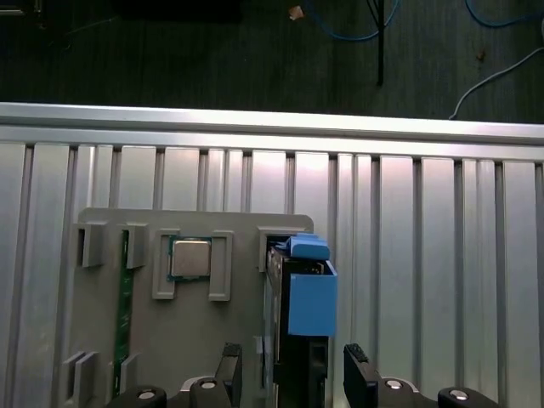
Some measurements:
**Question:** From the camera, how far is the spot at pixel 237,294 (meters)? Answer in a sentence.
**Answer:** From the lens, the spot at pixel 237,294 is about 0.288 m away.

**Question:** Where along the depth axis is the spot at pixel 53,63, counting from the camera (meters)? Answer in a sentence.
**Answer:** In camera coordinates, the spot at pixel 53,63 has a depth of 1.120 m.

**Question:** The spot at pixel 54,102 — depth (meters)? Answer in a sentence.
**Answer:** The estimated depth of the spot at pixel 54,102 from the camera is 1.113 m.

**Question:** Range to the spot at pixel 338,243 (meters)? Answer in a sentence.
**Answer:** The spot at pixel 338,243 is at a depth of 0.303 m.

